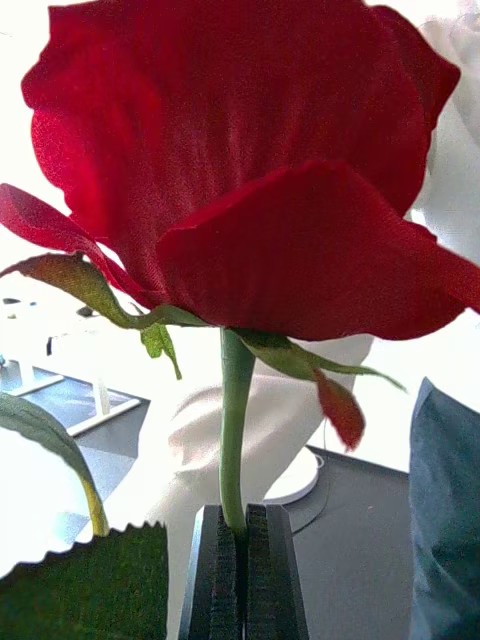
Say the depth of the spot at 339,465. Give it in meters. Round it. Answer: 2.1 m
Say the depth of the spot at 359,504. Give it in meters. Round it. Answer: 1.8 m
Say the depth of the spot at 318,453. Give it in meters. Round it. Answer: 2.2 m
Say the depth of the spot at 102,389. Give it in meters. Round it. Answer: 2.7 m
Say the depth of the spot at 386,620. Give it in meters. Round it. Answer: 1.2 m
Say the depth of the spot at 380,483. Give it in meters. Round it. Answer: 1.9 m
Tell me the distance from the viewpoint to the spot at 109,433. Give it in meters. Round it. Answer: 2.6 m
Find the distance between the spot at 102,389 and the spot at 386,620. Give it in meters. Round it. Answer: 2.1 m
